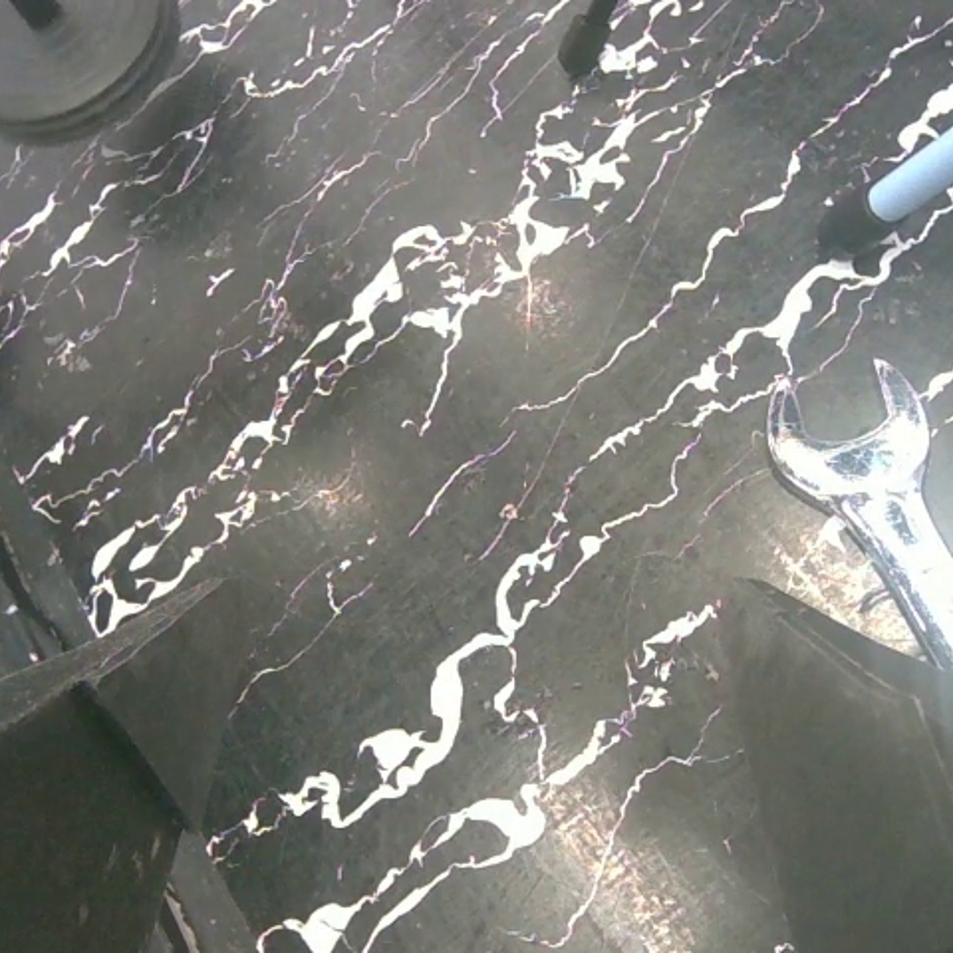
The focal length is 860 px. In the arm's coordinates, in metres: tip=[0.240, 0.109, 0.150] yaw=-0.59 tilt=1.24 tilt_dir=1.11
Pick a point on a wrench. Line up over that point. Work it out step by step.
Wrench: pixel (890, 519)
Spot straight below the gripper: (629, 682)
Error right in the picture ≈ 0.082 m
Error up in the picture ≈ 0.043 m
Picture right, in the arm's axes = (cos(yaw), sin(yaw)) = (cos(-0.59), sin(-0.59)) = (0.831, -0.556)
Picture up, in the arm's axes = (-sin(yaw), cos(yaw)) = (0.556, 0.831)
Move = error right · picture right + error up · picture up = 0.082 · (0.831, -0.556) + 0.043 · (0.556, 0.831) = (0.092, -0.010) m
New position = tip + move = (0.240, 0.109) + (0.092, -0.010) = (0.332, 0.099) m
Length of the move = √(0.092² + (-0.010)²) = 0.093 m
Lined up before the move (within 0.02 m)? 0.093 ≥ 0.02, so no
